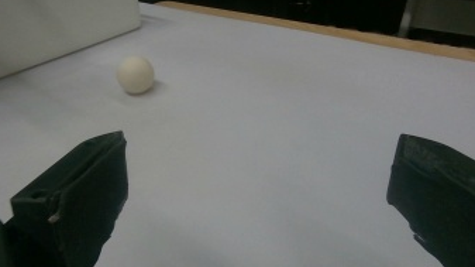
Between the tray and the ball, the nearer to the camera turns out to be the ball.
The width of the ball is 0.040 meters.
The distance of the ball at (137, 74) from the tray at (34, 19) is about 0.185 meters.
